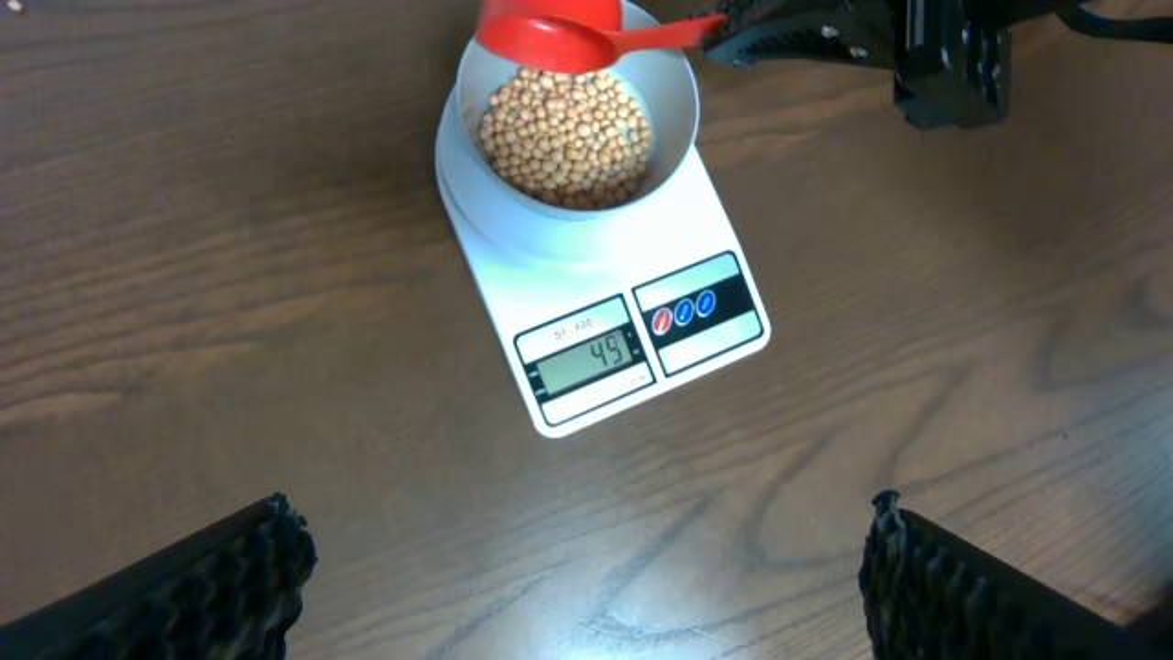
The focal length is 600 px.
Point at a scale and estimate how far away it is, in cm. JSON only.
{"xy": [620, 296], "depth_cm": 34.2}
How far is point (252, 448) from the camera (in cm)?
32.0
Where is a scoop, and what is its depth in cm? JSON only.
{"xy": [559, 44], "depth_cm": 26.4}
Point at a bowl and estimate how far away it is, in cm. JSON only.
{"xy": [653, 72], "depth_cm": 32.1}
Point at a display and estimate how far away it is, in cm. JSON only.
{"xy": [600, 354], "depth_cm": 34.0}
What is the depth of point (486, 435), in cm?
34.0
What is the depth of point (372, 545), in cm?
32.2
